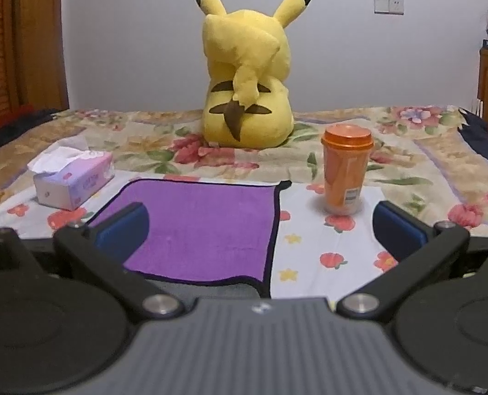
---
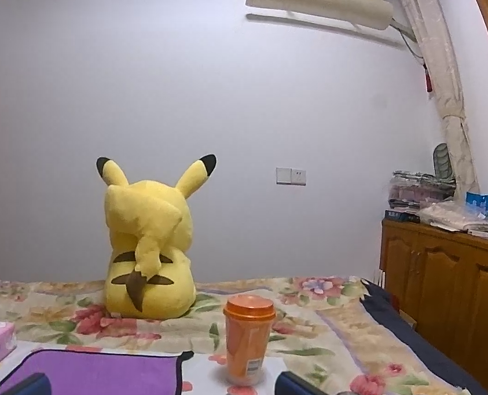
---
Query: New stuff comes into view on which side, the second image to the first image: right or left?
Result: left
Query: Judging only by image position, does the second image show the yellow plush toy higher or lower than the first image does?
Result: lower
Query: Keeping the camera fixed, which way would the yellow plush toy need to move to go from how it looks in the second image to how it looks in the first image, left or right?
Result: right
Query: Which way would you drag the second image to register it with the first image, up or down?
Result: up
